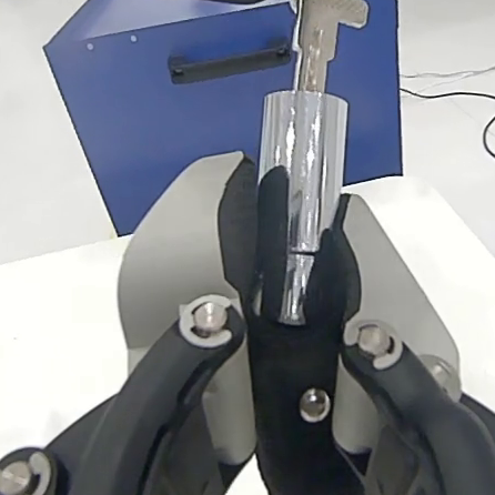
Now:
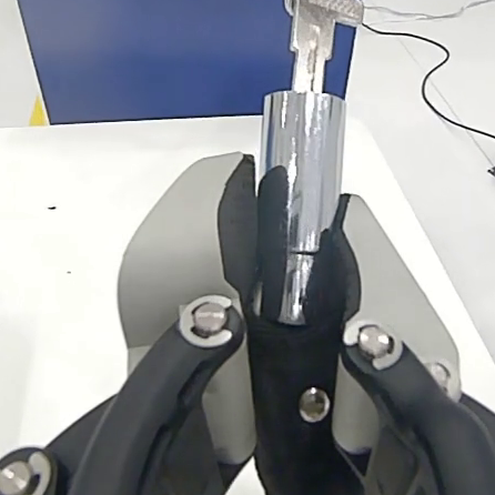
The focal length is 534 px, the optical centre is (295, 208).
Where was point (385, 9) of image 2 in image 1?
[430, 74]
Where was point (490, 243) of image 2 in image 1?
out of view
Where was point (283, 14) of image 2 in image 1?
hidden
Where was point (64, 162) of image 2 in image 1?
hidden
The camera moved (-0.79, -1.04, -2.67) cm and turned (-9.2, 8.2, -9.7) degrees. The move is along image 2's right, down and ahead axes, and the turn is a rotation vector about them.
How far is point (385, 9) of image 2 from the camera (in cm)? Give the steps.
Same point in image 1: (430, 74)
Lens distortion: small
Corrected for the turn = (430, 74) rotated by (9.2, -8.2, 9.7) degrees = (384, 3)
Parallax in y = 3 − 9 = -6 px, too small to triangulate
Depth by eye ≈ 251.6 cm
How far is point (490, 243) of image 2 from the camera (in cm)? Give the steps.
Same point in image 1: out of view, so can't triangulate
Depth by eye ≈ 141.3 cm
